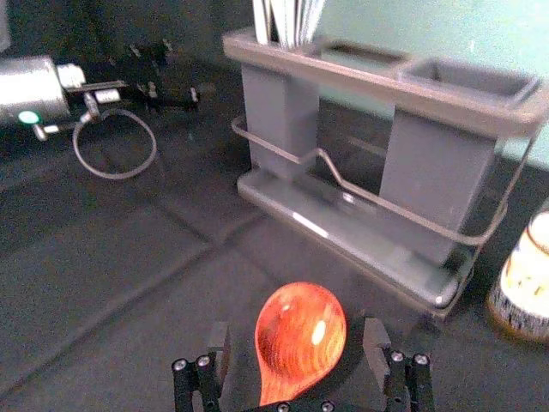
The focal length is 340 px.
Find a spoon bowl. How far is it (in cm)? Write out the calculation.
Pixel: (299, 330)
Opposite edges: (295, 282), (306, 389)
Size in pixels = sqrt((306 - 295)^2 + (389 - 282)^2) = 108 px
Actual size ≈ 6.9 cm
Distance = focal length * actual size / size in pixels = 340 * 6.9 / 108 = 21.7 cm
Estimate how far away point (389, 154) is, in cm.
22.9
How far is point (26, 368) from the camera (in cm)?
24.6
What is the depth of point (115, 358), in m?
0.248
